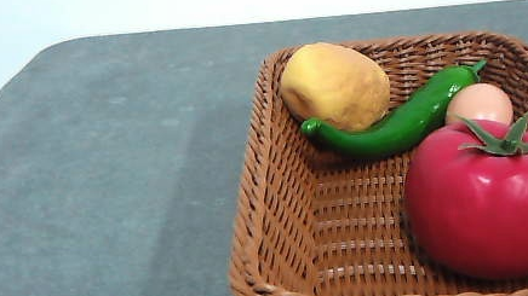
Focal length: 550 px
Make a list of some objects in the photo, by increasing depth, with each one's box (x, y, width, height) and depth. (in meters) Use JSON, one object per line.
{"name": "yellow potato", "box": [280, 42, 110, 90], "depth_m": 0.352}
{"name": "brown egg", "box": [446, 83, 66, 41], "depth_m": 0.365}
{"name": "green chili pepper", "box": [300, 59, 187, 100], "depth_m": 0.386}

